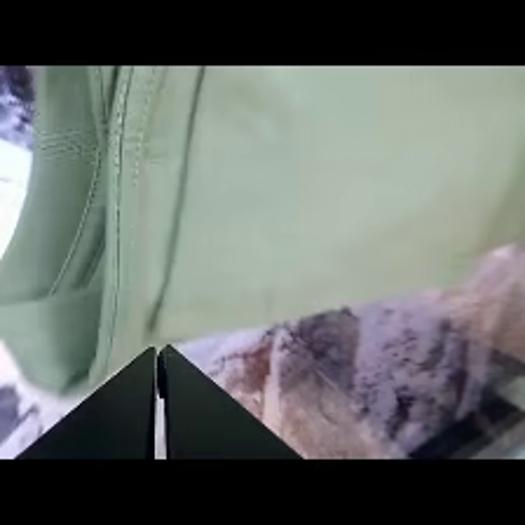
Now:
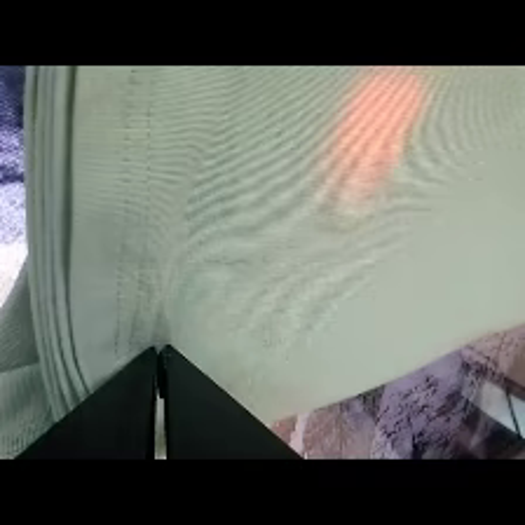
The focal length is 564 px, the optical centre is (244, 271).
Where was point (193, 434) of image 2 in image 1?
on the gripper
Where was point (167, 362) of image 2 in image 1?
on the gripper
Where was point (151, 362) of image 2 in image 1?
on the gripper
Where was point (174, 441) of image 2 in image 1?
on the gripper
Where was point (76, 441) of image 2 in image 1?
on the gripper
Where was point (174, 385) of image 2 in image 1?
on the gripper
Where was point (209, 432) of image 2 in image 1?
on the gripper
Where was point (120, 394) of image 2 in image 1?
on the gripper
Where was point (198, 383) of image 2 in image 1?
on the gripper
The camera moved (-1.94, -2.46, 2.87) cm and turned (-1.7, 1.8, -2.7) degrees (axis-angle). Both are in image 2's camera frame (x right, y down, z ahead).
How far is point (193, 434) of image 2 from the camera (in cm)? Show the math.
In image 1: it moves with the camera, so can't triangulate
Depth ~ 10.7 cm
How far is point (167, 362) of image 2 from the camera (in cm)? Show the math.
In image 1: it moves with the camera, so can't triangulate
Depth ~ 14.7 cm
